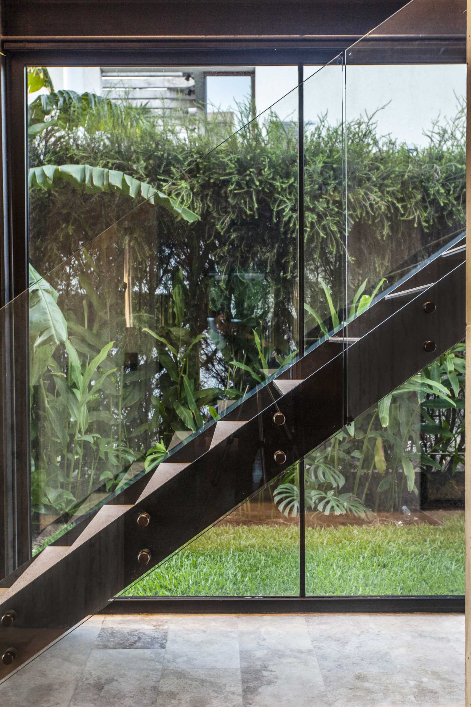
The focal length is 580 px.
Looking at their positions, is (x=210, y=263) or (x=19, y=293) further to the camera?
(x=19, y=293)

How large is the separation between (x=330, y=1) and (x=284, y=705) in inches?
118

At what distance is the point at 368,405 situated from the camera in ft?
6.59

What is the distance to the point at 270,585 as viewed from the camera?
9.46ft

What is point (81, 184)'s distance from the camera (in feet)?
9.33

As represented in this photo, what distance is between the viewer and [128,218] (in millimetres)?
1869

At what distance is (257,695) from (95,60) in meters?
2.84

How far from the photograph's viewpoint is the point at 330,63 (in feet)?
6.27

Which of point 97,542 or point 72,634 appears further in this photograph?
point 72,634

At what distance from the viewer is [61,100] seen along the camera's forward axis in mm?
2791

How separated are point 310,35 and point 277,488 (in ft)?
7.08

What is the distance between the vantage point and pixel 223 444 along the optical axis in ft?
6.43

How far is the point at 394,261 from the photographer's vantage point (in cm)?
198

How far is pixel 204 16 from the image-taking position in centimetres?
274

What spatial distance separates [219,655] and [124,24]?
9.39 ft

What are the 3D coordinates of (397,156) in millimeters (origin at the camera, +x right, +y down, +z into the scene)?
(611, -742, 2195)

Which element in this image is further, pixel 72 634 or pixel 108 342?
pixel 72 634

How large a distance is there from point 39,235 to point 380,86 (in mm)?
1735

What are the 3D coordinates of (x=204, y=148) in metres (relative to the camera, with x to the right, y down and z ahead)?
(-0.16, -1.02, 2.89)

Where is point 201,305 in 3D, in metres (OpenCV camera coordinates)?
(-0.11, -0.16, 1.93)

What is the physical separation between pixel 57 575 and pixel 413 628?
1672 millimetres
